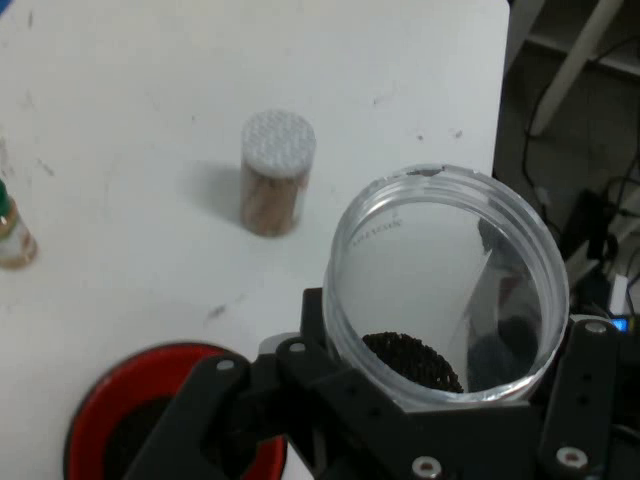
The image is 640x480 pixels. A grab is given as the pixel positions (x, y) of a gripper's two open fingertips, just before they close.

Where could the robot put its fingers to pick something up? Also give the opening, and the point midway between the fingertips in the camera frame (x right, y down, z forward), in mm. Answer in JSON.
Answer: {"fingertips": [[229, 154], [323, 167]], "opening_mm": 84, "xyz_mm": [-39, -70, 537]}

